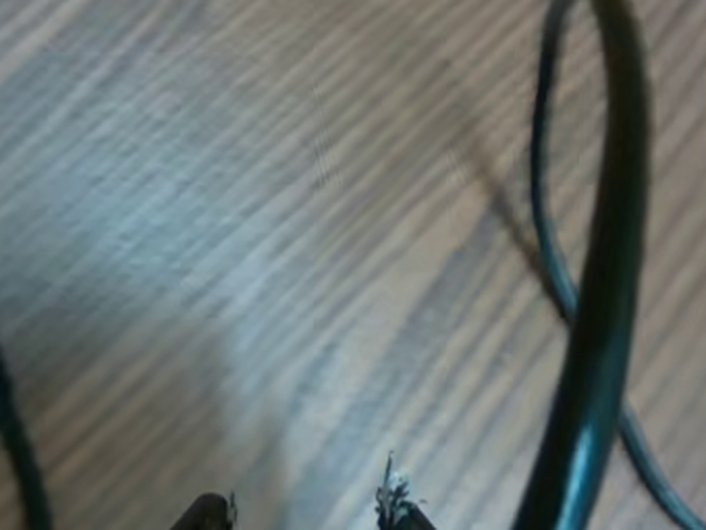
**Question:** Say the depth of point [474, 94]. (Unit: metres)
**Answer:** roughly 0.188 m

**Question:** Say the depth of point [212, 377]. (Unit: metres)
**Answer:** roughly 0.158 m

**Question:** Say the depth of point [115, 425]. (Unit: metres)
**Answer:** roughly 0.150 m

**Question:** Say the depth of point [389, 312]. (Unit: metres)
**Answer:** roughly 0.174 m

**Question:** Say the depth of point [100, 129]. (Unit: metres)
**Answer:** roughly 0.157 m

